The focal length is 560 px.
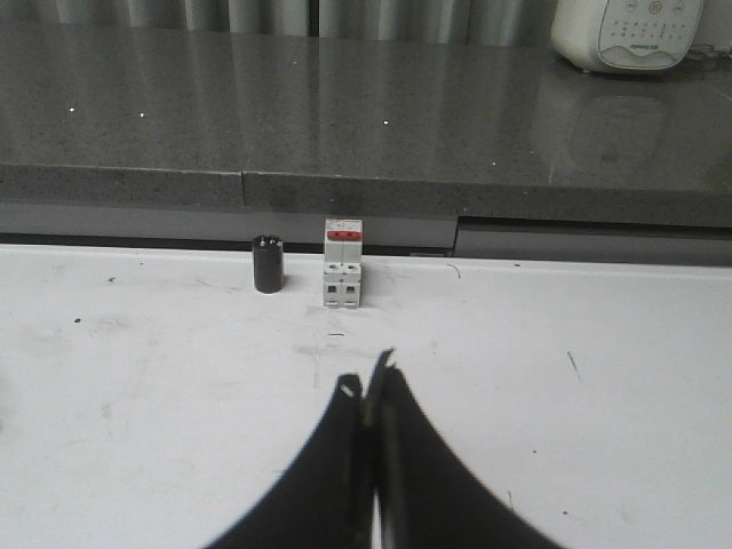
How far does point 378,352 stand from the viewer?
0.492m

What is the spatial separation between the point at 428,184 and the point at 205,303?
24.8 cm

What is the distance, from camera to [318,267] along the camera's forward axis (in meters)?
0.599

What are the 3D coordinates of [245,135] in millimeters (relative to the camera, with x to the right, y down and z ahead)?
(-134, -143, 644)

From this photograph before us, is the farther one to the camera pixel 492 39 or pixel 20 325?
pixel 492 39

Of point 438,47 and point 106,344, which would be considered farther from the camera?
point 438,47

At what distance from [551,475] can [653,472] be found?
0.073m

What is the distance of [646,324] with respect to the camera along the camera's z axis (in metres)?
0.543

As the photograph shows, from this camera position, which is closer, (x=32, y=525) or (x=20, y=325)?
(x=32, y=525)

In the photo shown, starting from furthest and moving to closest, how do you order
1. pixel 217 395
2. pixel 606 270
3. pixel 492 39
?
1. pixel 492 39
2. pixel 606 270
3. pixel 217 395

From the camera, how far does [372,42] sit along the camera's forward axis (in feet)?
3.515

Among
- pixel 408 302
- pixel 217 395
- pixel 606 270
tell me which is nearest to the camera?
pixel 217 395

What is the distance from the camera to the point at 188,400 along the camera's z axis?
1.435 ft

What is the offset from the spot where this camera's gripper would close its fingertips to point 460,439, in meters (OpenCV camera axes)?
(0.069, 0.100, 0.301)

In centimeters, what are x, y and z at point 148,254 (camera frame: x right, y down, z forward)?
(-22.9, -0.7, 60.5)

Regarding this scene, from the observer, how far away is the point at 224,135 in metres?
0.641

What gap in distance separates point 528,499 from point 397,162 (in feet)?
1.157

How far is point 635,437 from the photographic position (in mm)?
427

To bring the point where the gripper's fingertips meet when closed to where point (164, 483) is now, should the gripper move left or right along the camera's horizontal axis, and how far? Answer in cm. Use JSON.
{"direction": "left", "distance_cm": 13.5}

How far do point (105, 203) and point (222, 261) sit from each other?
0.429ft

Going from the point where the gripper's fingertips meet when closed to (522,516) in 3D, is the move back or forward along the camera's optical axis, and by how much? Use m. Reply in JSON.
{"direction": "forward", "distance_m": 0.253}

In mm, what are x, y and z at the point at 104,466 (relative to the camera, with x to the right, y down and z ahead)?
(-175, 139, 386)

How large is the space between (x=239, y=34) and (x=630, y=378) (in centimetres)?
91.9

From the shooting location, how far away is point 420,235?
2.024ft

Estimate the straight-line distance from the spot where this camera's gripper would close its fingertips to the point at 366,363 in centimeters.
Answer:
36.8

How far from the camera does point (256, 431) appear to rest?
0.416 m

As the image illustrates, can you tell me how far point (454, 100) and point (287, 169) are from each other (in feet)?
1.076
